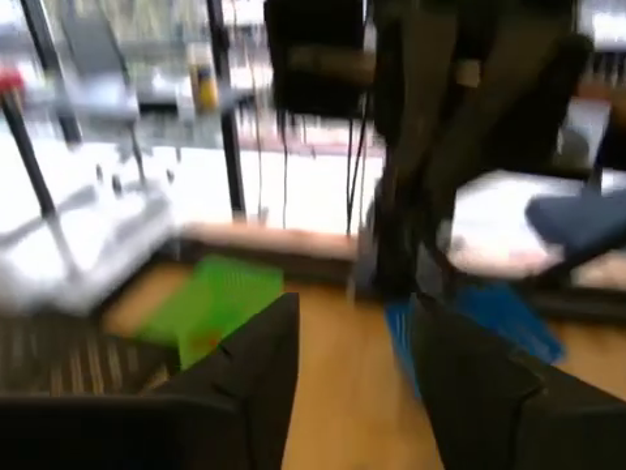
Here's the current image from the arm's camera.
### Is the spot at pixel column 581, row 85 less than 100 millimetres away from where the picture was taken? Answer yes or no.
No

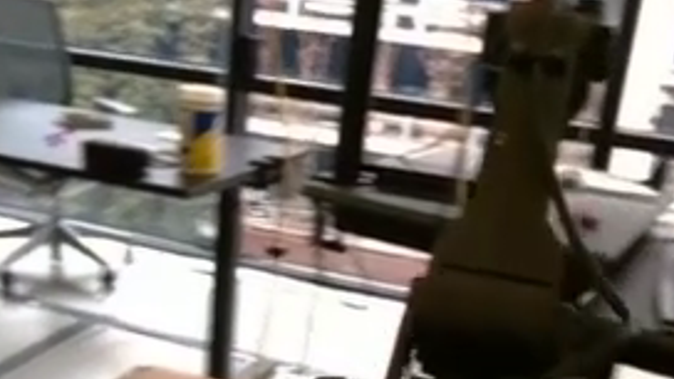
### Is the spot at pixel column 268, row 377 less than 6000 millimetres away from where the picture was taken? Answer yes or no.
Yes

